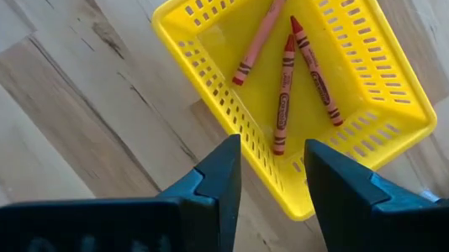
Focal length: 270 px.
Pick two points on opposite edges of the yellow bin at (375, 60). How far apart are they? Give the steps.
True span ≈ 11.3 cm
Edge pixels: (220, 122), (381, 9)
Span in the image = √((381 − 220)² + (122 − 9)²) = 197 px
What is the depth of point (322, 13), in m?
0.203
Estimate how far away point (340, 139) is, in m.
0.210
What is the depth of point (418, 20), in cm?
22.1
